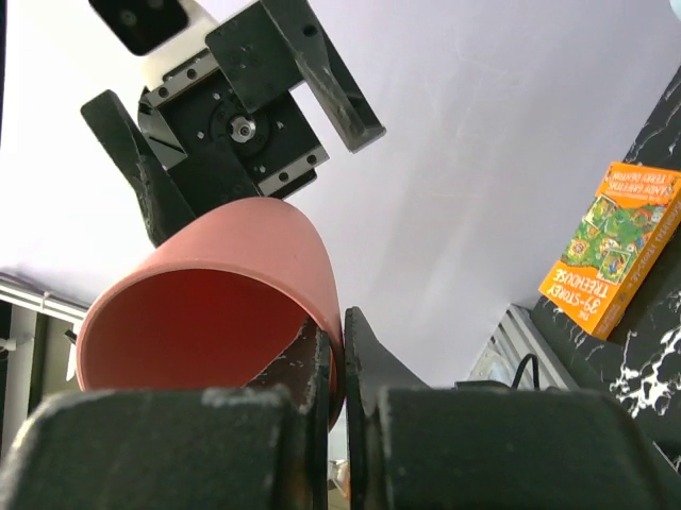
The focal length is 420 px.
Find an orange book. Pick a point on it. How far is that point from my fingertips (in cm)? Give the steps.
Where the fingertips would meet: at (339, 313), depth ≈ 14.9 cm
Orange book: at (630, 222), depth ≈ 47.5 cm
Forward = object depth - fingertip depth = 47.5 - 14.9 = 32.6 cm
Right of the fingertips ≈ 33.1 cm
Down from the fingertips ≈ -6.2 cm
Total distance = sqrt(forward^2 + right^2 + down^2) = sqrt(32.6^2 + 33.1^2 + (-6.2)^2) = 46.9 cm
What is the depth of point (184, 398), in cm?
3.4
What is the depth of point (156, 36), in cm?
24.1
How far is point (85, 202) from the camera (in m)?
0.717
